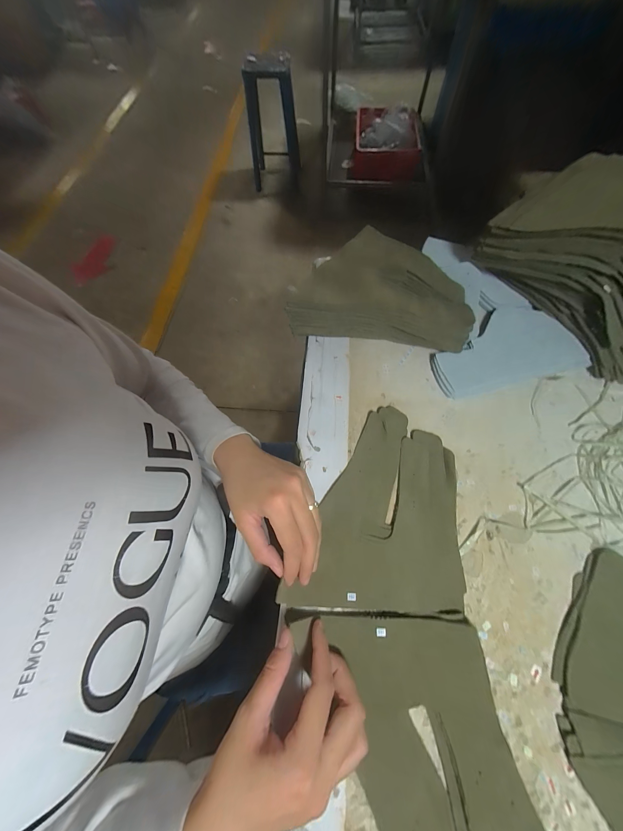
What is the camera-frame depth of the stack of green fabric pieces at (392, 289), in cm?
36.2
